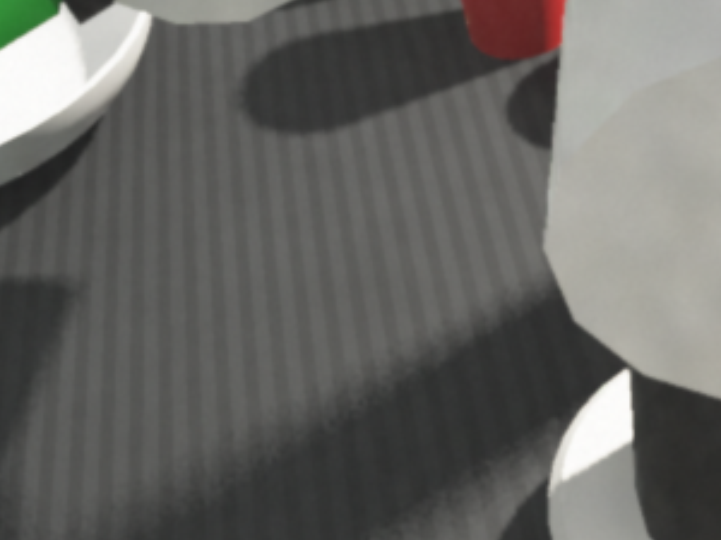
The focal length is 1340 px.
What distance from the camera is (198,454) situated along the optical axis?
1.532ft

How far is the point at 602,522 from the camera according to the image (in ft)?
1.241

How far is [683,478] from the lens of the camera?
0.329 metres

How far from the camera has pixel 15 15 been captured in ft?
1.204

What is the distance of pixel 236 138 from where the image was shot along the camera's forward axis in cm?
58.5
